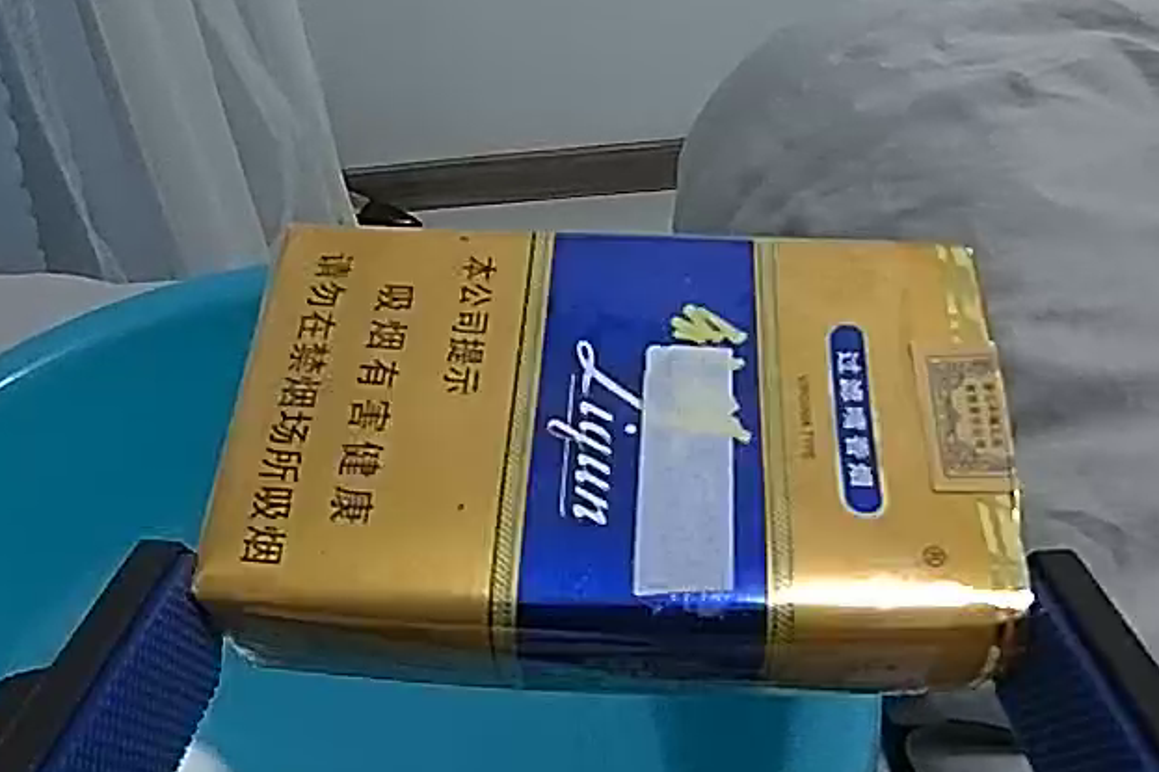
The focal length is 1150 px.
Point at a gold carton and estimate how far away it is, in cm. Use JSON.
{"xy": [622, 471], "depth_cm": 11.4}
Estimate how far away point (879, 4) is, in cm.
46.0
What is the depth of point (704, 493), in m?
0.112
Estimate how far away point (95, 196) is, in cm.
83.5
